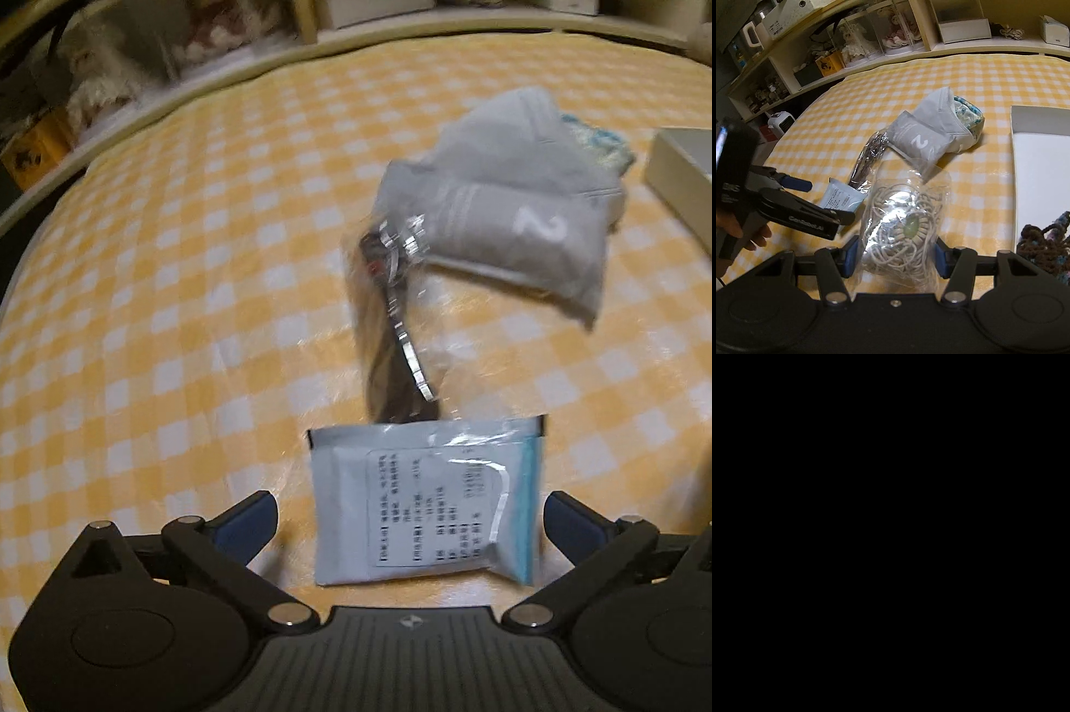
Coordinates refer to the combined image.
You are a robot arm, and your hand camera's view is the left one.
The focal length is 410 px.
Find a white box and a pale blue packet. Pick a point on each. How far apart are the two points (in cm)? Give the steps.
White box: at (708, 208), depth ≈ 20.0 cm
Pale blue packet: at (428, 504), depth ≈ 15.0 cm
Gap in the image plane ≈ 25.9 cm
Depth gap = 20.0 - 15.0 = 5.0 cm
Total distance = √(gap in the image plane² + depth gap²) = √(25.9² + 5.0²) = 26.4 cm
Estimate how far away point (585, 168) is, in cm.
20.2
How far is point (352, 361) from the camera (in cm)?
20.2
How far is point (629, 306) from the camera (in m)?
0.209
